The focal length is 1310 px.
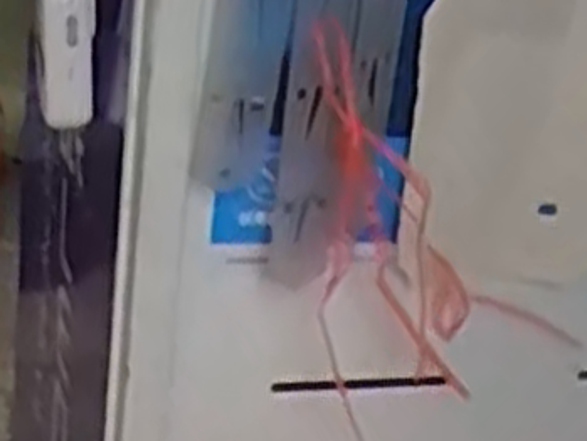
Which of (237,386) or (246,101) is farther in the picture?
(237,386)

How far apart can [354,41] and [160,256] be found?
12.1cm

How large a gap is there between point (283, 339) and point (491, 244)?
0.103 meters

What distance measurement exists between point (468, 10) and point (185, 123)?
12.8 cm

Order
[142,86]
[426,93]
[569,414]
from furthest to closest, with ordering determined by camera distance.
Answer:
[569,414]
[426,93]
[142,86]

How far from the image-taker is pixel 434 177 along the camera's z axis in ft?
1.901

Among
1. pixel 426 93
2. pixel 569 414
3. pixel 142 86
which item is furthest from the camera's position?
pixel 569 414

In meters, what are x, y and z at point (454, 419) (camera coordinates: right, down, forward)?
(0.077, 0.095, 0.639)

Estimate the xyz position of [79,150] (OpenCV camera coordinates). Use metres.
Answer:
(-0.105, -0.034, 0.638)

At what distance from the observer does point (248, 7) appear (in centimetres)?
50.2

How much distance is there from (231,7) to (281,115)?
5.0 cm

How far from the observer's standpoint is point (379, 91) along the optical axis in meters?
0.549

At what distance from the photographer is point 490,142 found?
58.0cm

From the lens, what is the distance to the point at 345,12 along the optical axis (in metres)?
0.518

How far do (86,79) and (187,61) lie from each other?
8.6 cm

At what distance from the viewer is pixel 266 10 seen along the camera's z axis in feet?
1.662

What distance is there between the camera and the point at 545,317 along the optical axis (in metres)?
0.626

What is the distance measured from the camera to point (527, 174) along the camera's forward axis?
587 mm

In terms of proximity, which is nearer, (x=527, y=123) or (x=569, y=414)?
(x=527, y=123)

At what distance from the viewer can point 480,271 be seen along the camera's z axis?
604 millimetres

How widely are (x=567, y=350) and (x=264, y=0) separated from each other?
24.4 centimetres

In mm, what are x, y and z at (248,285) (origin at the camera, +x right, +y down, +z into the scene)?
(-20, 29, 582)

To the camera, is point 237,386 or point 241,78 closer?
point 241,78
